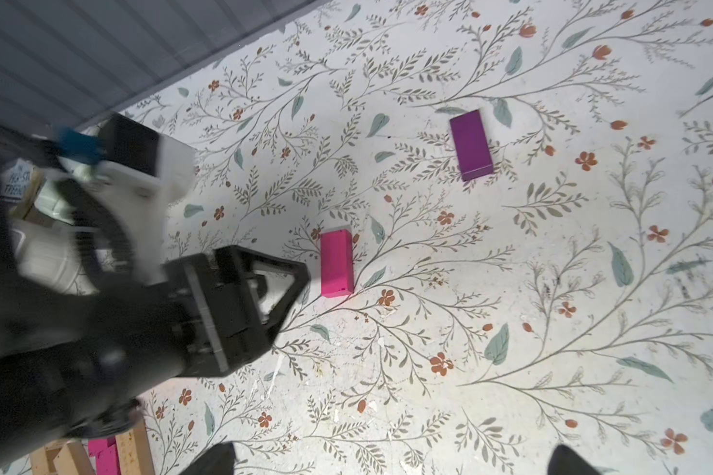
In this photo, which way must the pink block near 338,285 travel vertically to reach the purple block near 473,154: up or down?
up
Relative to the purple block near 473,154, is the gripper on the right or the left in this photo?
left
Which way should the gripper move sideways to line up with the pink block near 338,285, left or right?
left
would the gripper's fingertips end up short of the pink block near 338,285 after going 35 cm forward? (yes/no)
no
